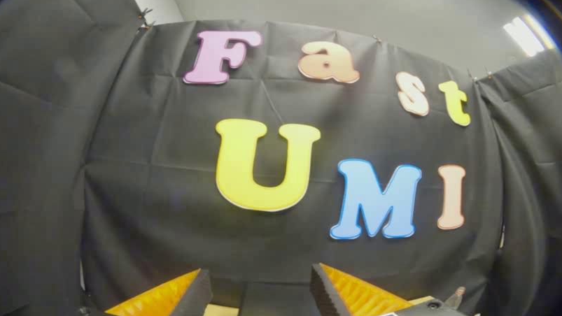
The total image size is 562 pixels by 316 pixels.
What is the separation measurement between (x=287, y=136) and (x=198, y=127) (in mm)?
315

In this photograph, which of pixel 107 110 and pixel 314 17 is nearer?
pixel 107 110

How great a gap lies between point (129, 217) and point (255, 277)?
0.508m

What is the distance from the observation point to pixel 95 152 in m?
0.634

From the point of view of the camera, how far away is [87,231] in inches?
21.89

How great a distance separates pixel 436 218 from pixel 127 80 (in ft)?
4.773

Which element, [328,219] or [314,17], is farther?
[314,17]

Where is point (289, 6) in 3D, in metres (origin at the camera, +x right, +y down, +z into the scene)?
(0.145, -1.755, 1.789)

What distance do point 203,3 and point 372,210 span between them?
2677 millimetres

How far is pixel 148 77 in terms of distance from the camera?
2.524 feet

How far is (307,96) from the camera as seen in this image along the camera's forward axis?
31.53 inches

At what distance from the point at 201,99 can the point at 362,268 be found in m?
0.929

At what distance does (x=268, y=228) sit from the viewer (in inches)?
27.07

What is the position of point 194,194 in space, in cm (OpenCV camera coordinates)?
(-28.5, 13.7, 68.7)

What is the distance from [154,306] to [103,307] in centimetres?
106.1

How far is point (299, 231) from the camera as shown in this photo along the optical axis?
0.696 metres

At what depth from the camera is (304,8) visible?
1781mm

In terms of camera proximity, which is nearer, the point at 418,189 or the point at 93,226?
the point at 93,226

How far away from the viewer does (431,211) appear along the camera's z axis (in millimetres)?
740

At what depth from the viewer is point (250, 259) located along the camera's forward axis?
664 millimetres

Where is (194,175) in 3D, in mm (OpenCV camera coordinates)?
(-286, 66, 703)
